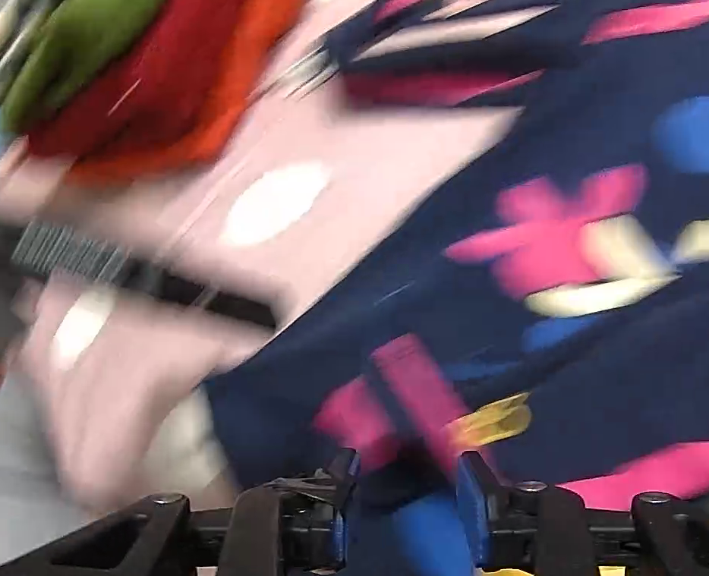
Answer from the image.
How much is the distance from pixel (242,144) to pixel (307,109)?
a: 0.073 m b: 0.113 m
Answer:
a
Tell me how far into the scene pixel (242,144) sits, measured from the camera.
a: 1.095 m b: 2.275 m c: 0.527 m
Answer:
c
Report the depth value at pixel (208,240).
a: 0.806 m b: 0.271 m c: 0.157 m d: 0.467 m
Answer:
d
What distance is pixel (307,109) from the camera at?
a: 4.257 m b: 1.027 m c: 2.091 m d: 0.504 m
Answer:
d
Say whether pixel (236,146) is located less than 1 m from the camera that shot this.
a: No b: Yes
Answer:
b
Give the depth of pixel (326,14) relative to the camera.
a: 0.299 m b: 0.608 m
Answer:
b
